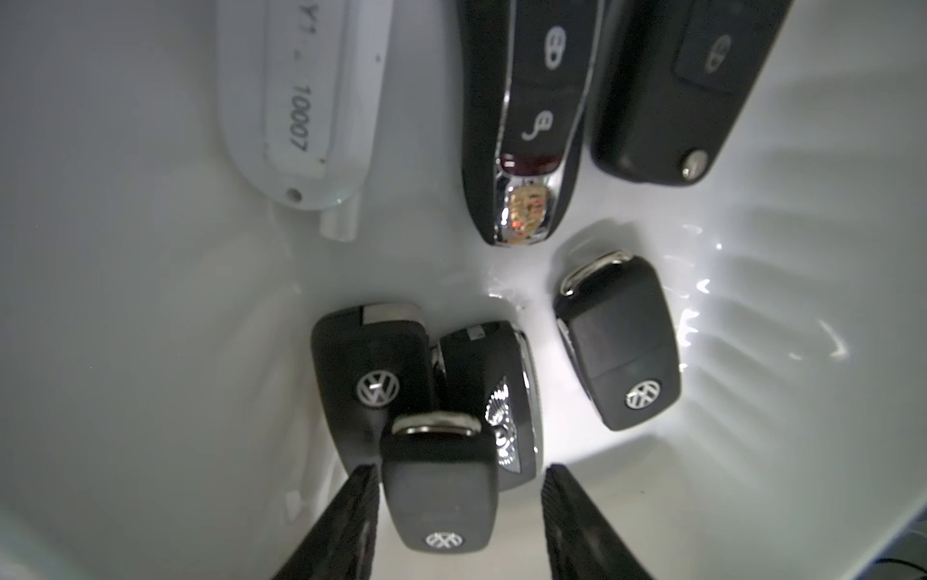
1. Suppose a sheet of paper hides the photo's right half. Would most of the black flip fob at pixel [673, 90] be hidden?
yes
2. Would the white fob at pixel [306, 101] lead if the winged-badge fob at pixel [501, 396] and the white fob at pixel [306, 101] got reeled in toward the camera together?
yes
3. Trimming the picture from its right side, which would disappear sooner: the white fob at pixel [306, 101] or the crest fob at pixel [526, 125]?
the crest fob
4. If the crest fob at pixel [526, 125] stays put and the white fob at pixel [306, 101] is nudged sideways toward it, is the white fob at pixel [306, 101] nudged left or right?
right
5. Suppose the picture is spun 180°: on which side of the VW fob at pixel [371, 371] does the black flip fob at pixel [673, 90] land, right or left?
left
